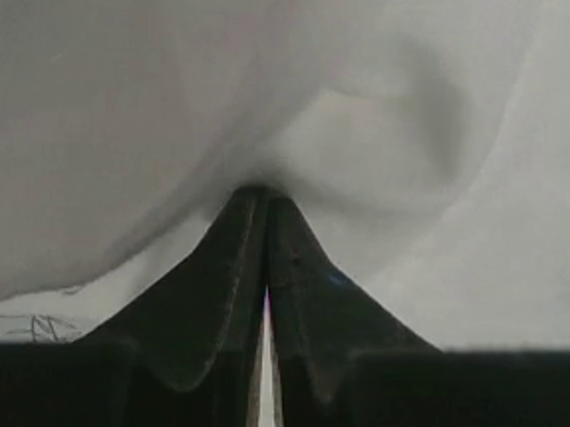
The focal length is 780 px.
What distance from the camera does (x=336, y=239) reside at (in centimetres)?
16.9

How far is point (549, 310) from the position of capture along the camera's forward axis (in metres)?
0.206

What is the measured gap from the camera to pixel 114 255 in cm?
17.3

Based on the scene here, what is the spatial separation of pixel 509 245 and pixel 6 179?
11.3 centimetres

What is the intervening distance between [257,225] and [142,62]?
0.038 metres

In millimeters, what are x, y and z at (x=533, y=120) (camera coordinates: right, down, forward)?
(50, -19, 156)

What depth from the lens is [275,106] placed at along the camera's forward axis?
0.142 metres

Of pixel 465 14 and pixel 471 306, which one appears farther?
pixel 471 306

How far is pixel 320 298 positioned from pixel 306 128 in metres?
0.058

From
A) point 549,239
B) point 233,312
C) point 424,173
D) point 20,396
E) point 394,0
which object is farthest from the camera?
point 549,239

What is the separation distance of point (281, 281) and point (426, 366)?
68mm

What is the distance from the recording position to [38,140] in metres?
0.152

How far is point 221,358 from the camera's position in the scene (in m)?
0.075

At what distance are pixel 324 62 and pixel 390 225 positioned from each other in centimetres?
4.6

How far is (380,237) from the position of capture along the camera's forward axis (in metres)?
0.173

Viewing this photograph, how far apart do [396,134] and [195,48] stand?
0.141 feet

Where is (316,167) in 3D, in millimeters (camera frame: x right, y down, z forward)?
(6, -9, 152)

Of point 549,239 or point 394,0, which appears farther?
point 549,239

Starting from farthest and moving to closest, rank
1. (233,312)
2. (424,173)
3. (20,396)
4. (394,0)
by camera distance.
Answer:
(424,173)
(394,0)
(233,312)
(20,396)

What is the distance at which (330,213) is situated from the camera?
0.530 ft

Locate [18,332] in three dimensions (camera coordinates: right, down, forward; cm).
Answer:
(-6.9, 3.0, 20.5)

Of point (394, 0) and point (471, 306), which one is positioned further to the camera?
point (471, 306)

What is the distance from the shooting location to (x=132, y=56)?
0.449ft
